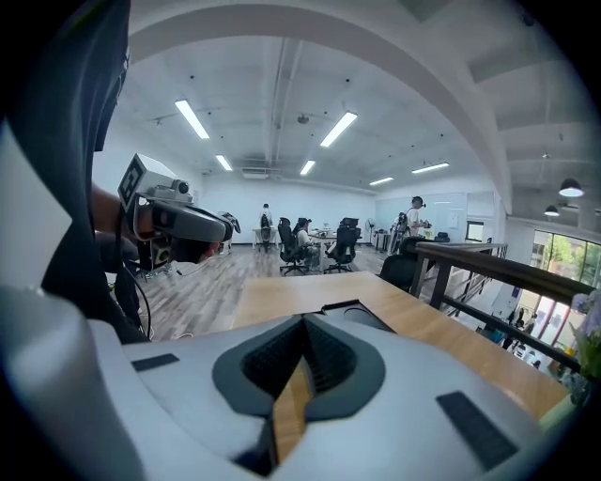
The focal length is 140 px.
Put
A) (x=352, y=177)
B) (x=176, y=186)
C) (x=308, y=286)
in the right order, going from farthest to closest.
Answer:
1. (x=352, y=177)
2. (x=308, y=286)
3. (x=176, y=186)

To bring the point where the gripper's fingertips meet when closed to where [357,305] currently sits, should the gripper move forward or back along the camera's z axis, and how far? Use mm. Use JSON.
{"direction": "forward", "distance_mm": 321}

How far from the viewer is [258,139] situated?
11.071 feet

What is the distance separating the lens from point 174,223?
130 mm

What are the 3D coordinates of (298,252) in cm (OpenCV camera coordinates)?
(-5.9, 15.2, 271.0)

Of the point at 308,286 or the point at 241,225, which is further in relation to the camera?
the point at 241,225

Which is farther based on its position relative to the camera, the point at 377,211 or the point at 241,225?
the point at 377,211

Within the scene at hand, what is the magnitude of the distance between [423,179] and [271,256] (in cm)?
600.5

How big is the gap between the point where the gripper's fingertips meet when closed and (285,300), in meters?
0.523

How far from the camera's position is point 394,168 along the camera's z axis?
16.103 feet

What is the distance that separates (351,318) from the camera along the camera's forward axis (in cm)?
37.5

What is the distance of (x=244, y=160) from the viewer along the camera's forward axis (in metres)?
4.528

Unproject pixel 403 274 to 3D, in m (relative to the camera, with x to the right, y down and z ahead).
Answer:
(0.760, 0.226, 0.911)

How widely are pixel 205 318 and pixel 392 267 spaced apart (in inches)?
77.46

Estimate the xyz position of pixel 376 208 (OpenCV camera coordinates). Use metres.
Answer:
(3.540, -1.720, 6.139)

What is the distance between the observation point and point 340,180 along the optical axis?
5652mm

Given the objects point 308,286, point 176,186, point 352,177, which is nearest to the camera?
point 176,186

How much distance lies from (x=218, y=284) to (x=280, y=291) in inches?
83.39

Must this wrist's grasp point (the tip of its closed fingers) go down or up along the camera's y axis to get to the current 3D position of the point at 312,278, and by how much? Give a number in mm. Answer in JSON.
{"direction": "down", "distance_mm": 152}

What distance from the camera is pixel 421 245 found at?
0.619 m

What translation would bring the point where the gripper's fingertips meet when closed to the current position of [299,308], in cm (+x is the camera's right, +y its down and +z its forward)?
(-0.1, 20.0, 42.4)

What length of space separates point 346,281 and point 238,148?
15.995ft

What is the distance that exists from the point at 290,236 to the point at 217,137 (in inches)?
135.87

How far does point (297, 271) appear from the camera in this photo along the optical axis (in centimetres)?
309.2

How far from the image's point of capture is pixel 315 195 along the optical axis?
219.69 inches

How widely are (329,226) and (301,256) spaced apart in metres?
3.335

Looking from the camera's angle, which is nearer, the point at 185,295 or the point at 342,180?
the point at 185,295
